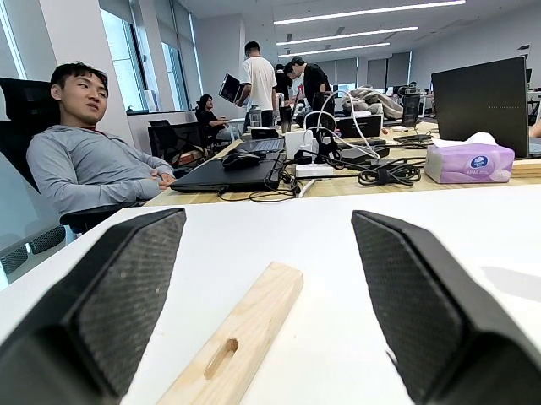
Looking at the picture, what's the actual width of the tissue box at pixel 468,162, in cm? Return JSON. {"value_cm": 7.7}
